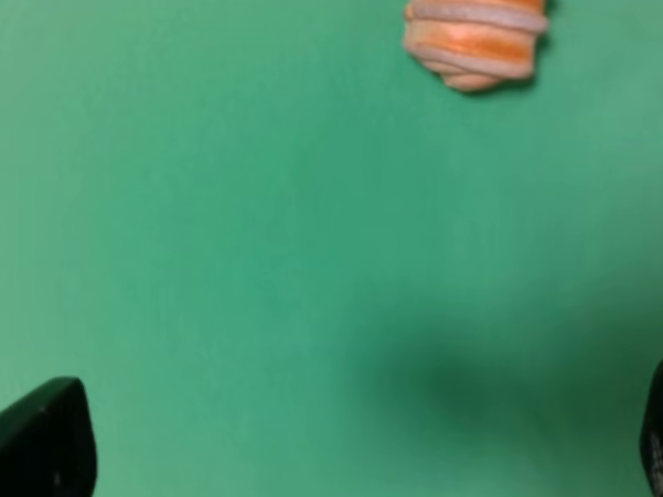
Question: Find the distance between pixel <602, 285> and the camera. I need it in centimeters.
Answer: 33

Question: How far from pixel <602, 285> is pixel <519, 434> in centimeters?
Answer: 8

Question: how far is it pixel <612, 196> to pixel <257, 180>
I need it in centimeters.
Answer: 17

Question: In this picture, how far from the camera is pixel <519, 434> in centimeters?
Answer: 34

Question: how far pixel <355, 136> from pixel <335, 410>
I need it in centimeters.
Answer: 13

